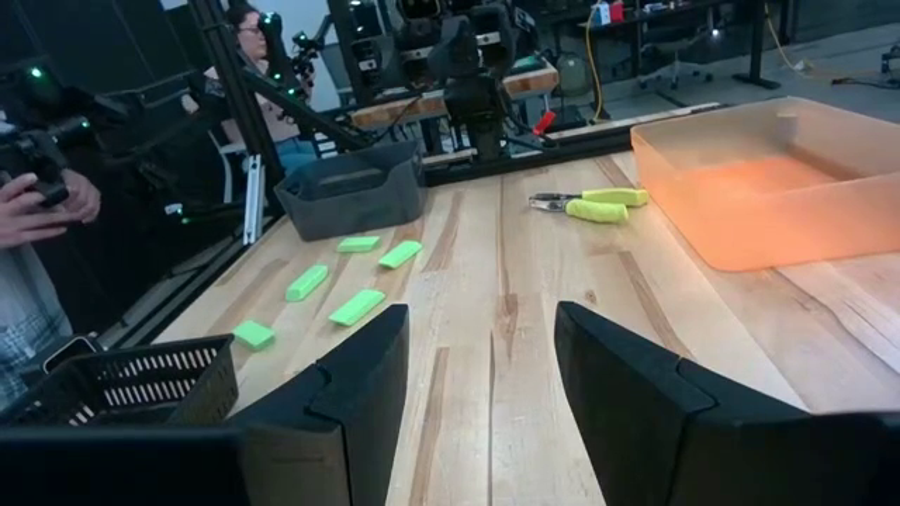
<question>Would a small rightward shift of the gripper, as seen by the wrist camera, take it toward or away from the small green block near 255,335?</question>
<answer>away from</answer>
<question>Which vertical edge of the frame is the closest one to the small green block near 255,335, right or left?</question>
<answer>left</answer>
